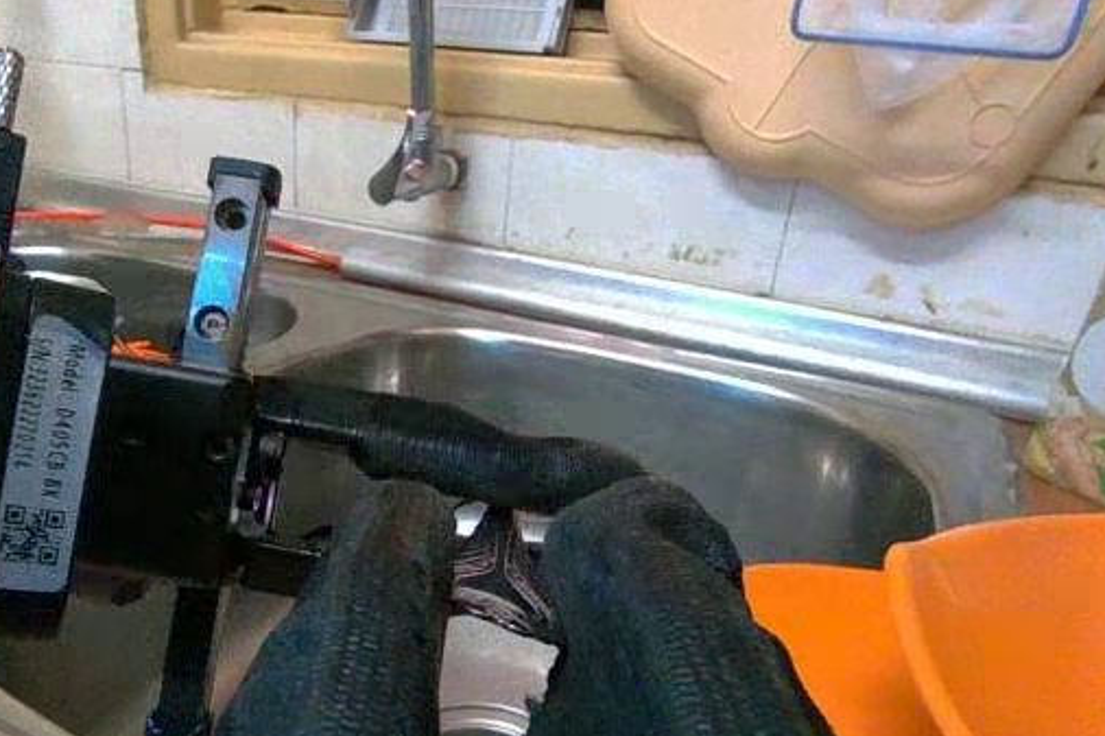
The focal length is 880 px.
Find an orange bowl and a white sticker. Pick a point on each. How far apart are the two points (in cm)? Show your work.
Orange bowl: at (1005, 606), depth ≈ 23.4 cm
White sticker: at (64, 370), depth ≈ 12.9 cm
Gap across the image ≈ 21.6 cm
Depth gap = 23.4 − 12.9 = 10.5 cm
Total distance = √(gap across the image² + depth gap²) = √(21.6² + 10.5²) = 24.0 cm
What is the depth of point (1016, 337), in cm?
49.4
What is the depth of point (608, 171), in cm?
58.0
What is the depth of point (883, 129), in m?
0.475
